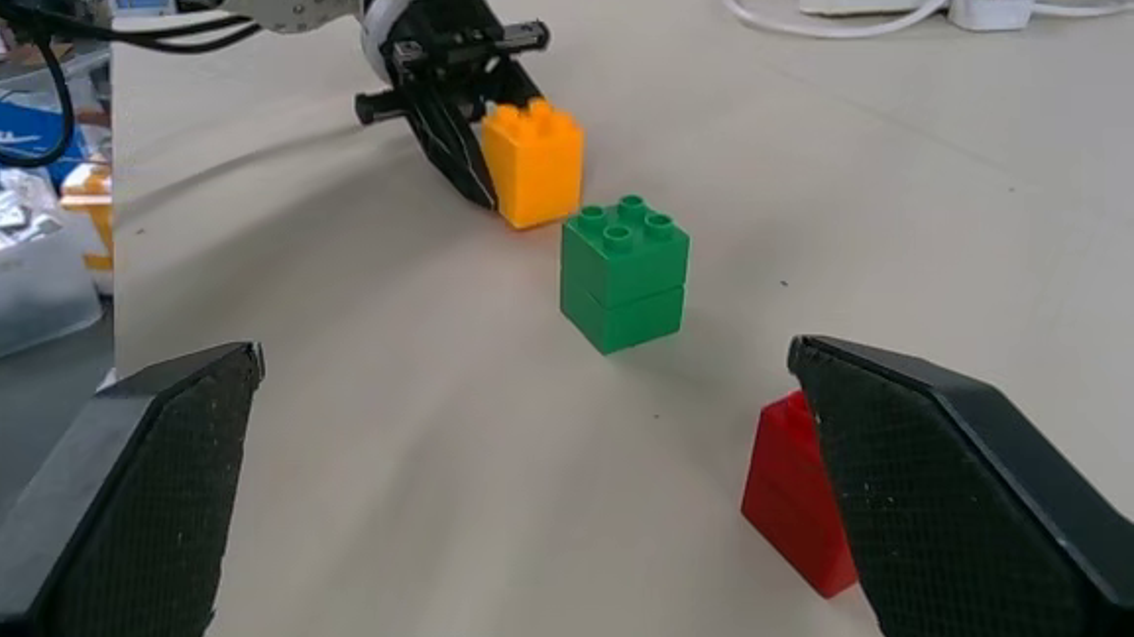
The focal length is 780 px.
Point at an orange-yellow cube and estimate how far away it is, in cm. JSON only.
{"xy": [533, 146], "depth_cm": 31.2}
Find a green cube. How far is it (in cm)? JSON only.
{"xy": [625, 250], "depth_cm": 24.8}
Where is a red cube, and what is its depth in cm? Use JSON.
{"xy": [791, 502], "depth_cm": 18.6}
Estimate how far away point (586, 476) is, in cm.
21.7
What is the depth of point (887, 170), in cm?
36.0
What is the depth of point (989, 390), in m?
0.076
